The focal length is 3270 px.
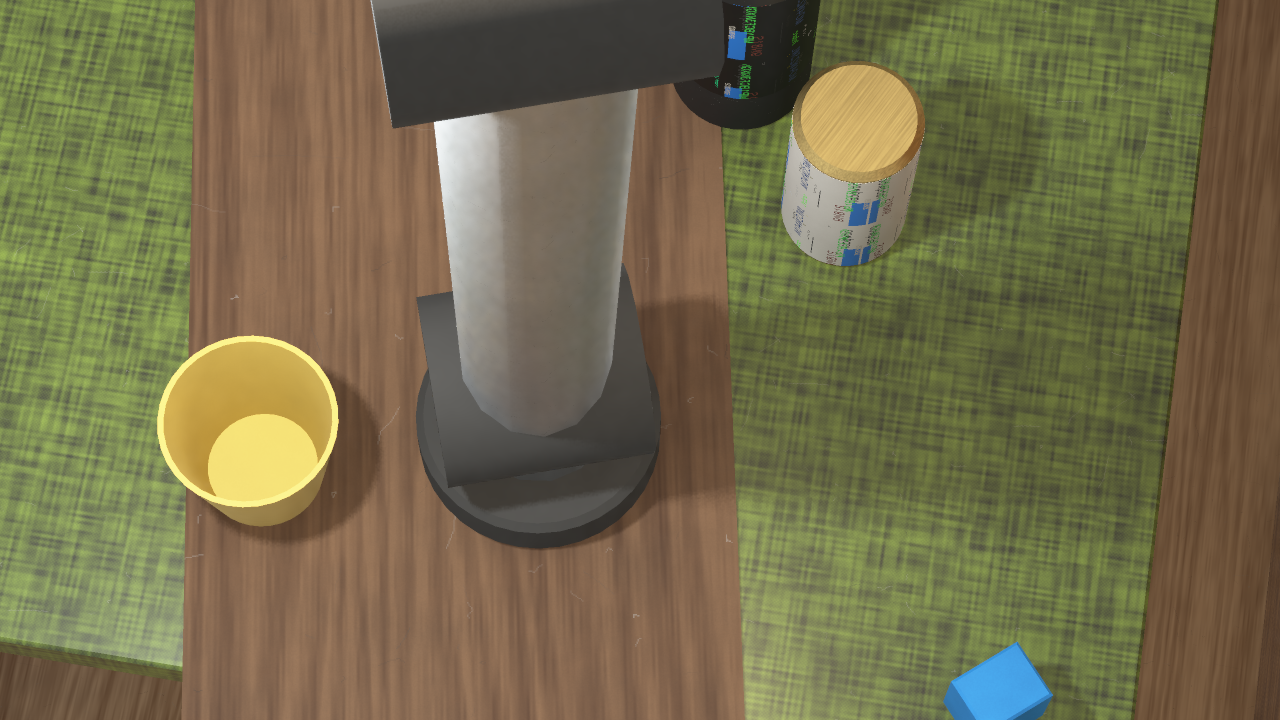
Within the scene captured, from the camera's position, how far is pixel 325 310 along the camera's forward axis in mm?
1713

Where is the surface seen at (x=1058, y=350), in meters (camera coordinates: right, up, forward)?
(0.219, 0.005, 1.711)

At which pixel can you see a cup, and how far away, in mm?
(250, 428), 1687 mm

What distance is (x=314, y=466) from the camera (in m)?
1.680

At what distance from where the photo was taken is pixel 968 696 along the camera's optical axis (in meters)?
1.602

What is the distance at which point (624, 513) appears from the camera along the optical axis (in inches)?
65.82

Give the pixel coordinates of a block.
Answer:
(999, 689)

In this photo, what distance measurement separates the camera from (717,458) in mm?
1688

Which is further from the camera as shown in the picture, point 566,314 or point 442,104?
point 566,314

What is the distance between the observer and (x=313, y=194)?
1.735 meters

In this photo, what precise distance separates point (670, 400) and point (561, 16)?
29.15 inches

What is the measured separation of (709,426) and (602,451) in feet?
0.399

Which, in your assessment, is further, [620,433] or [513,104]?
[620,433]

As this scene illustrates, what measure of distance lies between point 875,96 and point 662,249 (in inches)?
6.40

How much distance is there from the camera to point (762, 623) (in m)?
1.661

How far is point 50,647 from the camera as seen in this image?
1.655m

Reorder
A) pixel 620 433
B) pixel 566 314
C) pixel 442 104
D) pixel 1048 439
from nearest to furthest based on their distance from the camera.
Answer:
pixel 442 104 → pixel 566 314 → pixel 620 433 → pixel 1048 439

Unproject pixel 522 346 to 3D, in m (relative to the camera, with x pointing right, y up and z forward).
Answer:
(-0.050, 0.006, 1.383)

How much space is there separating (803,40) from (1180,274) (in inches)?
9.40
